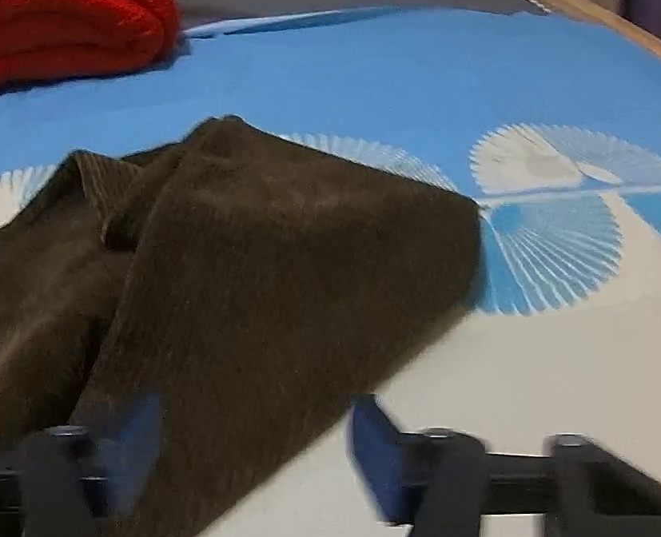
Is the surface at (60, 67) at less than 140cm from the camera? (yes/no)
yes
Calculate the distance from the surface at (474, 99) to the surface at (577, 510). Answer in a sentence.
distance from the surface at (474, 99) to the surface at (577, 510) is roughly 75.7cm
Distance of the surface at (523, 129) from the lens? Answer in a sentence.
Measured from the camera, the surface at (523, 129) is 69.3cm away.
